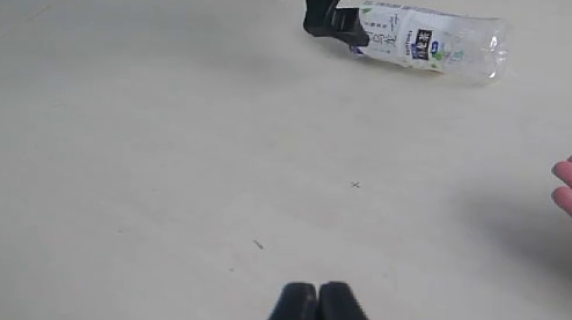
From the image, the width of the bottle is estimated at six centimetres.
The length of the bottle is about fourteen centimetres.
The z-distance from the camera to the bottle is fifty-eight centimetres.
